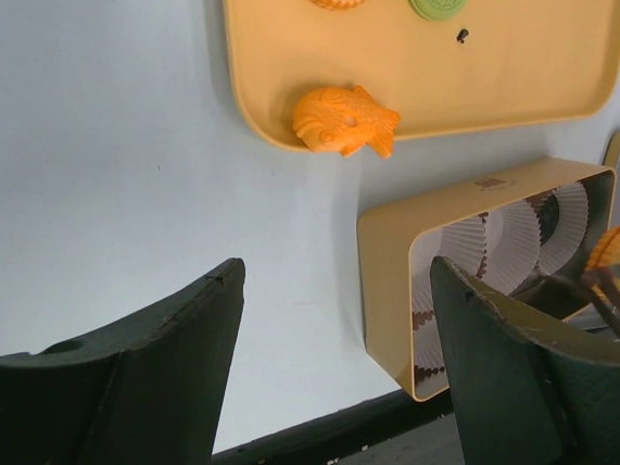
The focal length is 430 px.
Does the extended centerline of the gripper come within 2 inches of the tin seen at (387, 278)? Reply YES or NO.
NO.
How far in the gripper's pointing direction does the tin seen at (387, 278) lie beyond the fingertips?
1.8 inches.
